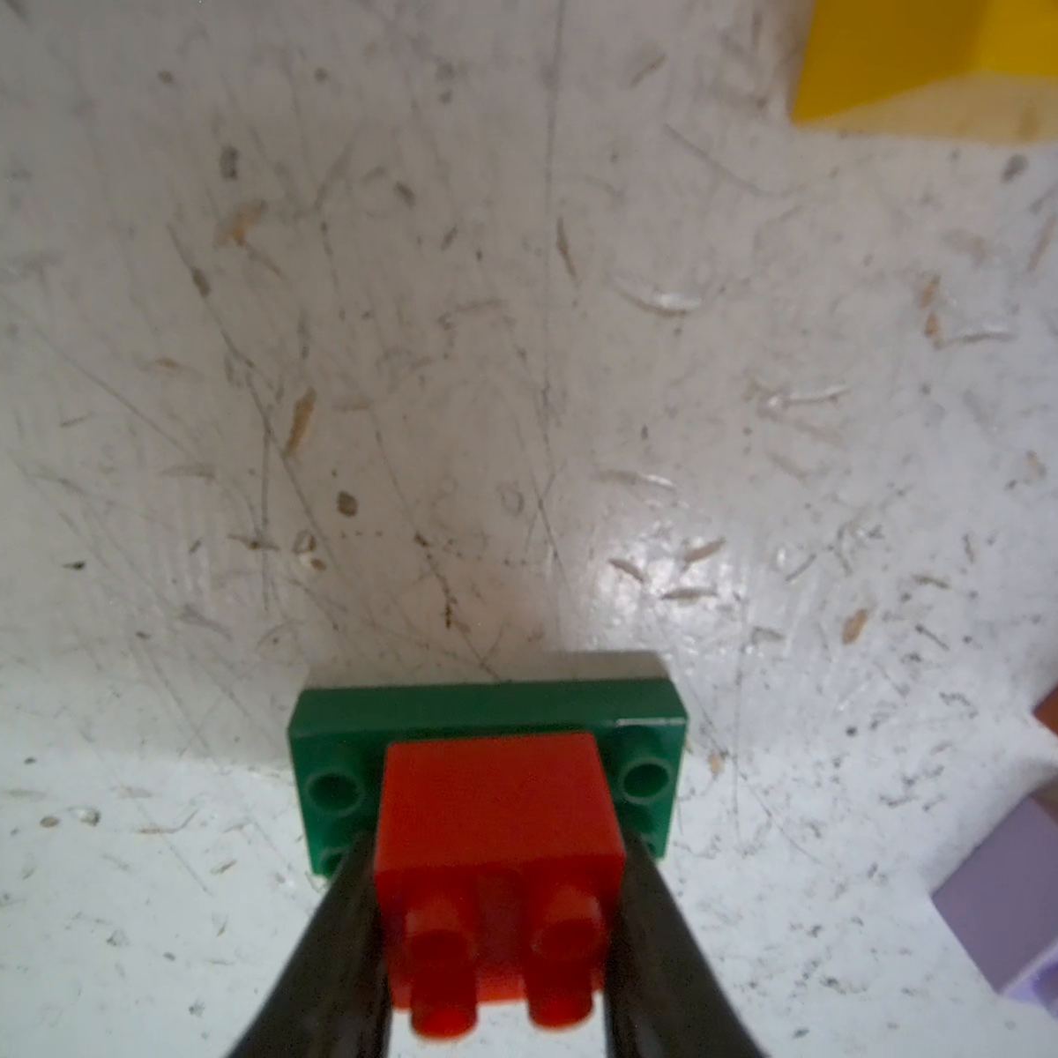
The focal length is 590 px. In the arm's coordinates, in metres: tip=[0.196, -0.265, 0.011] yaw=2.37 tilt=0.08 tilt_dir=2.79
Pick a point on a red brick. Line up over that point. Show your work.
Red brick: at (492, 807)
Going straight down, the gripper lands at: (498, 863)
Gap right in the picture ≈ -0.001 m
Gap up in the picture ≈ 0.021 m
Picture right, in the arm's axes = (cos(yaw), sin(yaw)) = (cos(2.37), sin(2.37)) = (-0.717, 0.697)
Picture up, in the arm's axes = (-sin(yaw), cos(yaw)) = (-0.697, -0.717)
Move = gap right × picture right + gap up × picture up = -0.001 × (-0.717, 0.697) + 0.021 × (-0.697, -0.717) = (-0.014, -0.016) m
New position = tip + move = (0.196, -0.265) + (-0.014, -0.016) = (0.182, -0.281) m
Distance to move = √((-0.014)² + (-0.016)²) = 0.021 m
Lined up before moving (within 0.02 m)? 0.021 ≥ 0.02, so no
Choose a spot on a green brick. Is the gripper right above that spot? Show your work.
Green brick: at (479, 710)
Going straight down, the gripper lands at: (498, 863)
Gap right in the picture ≈ -0.002 m
Gap up in the picture ≈ 0.022 m
Picture right, in the arm's axes = (cos(yaw), sin(yaw)) = (cos(2.37), sin(2.37)) = (-0.717, 0.697)
Picture up, in the arm's axes = (-sin(yaw), cos(yaw)) = (-0.697, -0.717)
Move = gap right × picture right + gap up × picture up = -0.002 × (-0.717, 0.697) + 0.022 × (-0.697, -0.717) = (-0.014, -0.017) m
New position = tip + move = (0.196, -0.265) + (-0.014, -0.017) = (0.182, -0.282) m
Distance to move = √((-0.014)² + (-0.017)²) = 0.022 m
Lined up (within 0.02 m)? 0.022 ≥ 0.02, so no
